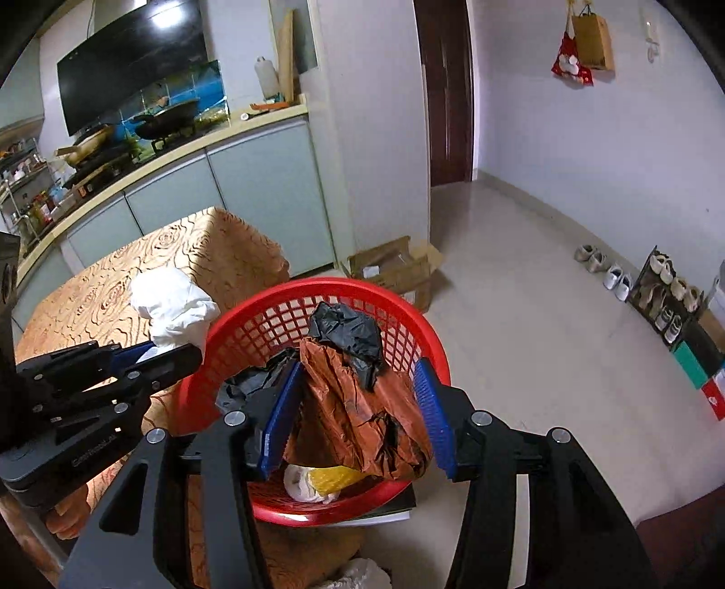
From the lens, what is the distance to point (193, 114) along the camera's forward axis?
0.839 m

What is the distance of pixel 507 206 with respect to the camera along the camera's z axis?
5.422 feet

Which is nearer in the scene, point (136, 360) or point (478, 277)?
point (136, 360)

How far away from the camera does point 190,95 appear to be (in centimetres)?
93.8

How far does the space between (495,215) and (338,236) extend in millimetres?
1100

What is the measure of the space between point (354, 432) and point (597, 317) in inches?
53.58

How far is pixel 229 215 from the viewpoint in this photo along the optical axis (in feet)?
1.540

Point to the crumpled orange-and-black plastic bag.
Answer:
(363, 408)

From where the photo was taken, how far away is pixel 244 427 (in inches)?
2.69

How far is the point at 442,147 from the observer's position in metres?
1.771

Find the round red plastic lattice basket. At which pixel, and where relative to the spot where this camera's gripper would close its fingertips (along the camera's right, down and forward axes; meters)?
[254,335], offset (-0.104, 0.001, 0.129)

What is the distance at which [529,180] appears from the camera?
1545 millimetres

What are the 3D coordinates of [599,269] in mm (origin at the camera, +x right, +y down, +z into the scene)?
(1283, -153, 1082)

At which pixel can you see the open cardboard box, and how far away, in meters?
(394, 267), 0.992 meters

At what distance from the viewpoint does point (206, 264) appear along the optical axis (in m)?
0.333

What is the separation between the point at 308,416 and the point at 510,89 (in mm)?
2095

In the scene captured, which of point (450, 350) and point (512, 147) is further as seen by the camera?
point (512, 147)

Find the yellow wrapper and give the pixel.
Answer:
(335, 480)

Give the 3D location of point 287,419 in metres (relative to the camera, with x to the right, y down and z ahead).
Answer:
(-0.024, 0.040, 0.084)

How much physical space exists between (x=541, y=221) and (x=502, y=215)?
282 mm

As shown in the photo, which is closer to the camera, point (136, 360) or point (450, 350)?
point (136, 360)
